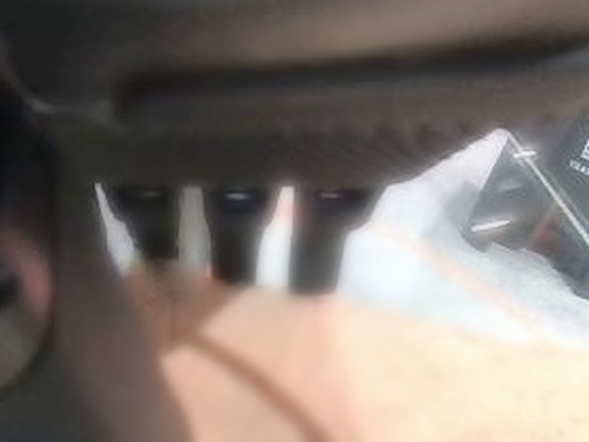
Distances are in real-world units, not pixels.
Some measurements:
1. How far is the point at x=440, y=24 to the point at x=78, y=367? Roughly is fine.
Roughly 2 inches
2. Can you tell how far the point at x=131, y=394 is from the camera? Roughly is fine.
Roughly 3 inches
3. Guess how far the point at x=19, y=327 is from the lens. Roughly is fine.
Roughly 2 inches
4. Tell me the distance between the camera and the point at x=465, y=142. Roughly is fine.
Roughly 3 inches
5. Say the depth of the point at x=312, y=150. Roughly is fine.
Roughly 3 inches
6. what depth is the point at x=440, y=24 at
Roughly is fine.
Roughly 2 inches
